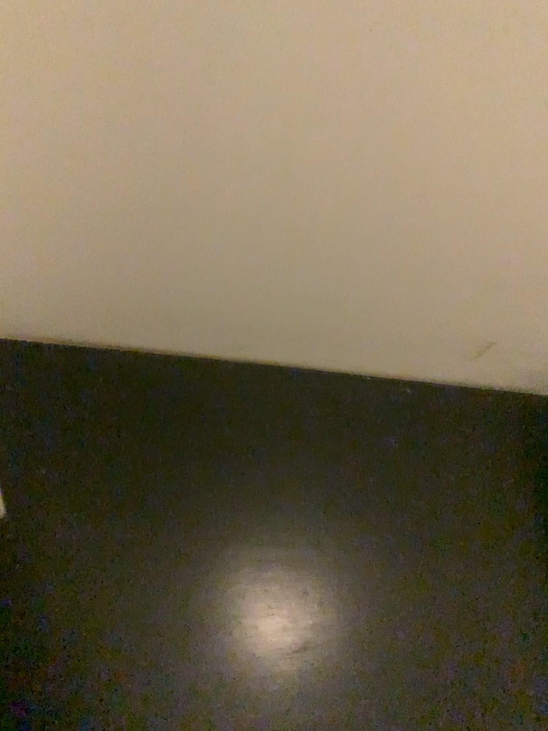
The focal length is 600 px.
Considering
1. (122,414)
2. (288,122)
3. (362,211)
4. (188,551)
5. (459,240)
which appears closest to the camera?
(288,122)

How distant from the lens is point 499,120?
0.83 meters

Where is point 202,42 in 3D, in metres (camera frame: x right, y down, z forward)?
(-0.08, -0.38, 0.72)

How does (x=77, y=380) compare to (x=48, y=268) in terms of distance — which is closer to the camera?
(x=48, y=268)

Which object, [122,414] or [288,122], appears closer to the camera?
[288,122]

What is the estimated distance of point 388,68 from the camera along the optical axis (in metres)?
0.76

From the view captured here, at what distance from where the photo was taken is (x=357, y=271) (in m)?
1.10

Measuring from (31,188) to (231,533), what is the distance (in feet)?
2.30

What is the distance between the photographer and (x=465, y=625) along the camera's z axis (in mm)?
1173

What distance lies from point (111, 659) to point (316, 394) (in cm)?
67

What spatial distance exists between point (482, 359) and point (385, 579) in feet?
1.77

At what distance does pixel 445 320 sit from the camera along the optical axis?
124cm

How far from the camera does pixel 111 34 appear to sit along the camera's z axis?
711 mm

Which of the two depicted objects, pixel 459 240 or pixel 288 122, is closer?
pixel 288 122

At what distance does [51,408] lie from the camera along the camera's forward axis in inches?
47.1

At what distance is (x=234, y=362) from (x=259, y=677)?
0.62 m

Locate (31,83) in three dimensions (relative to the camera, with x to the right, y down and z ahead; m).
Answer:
(-0.31, -0.35, 0.76)

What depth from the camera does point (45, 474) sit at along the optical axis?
44.3 inches

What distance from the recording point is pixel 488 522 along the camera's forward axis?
1.30 metres

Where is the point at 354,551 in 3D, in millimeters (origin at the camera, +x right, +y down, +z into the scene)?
(161, 383, 1196)

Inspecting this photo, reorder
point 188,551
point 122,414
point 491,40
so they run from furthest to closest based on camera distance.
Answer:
point 122,414 > point 188,551 > point 491,40

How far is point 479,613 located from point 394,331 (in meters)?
0.59

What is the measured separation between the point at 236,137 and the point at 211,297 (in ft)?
1.22
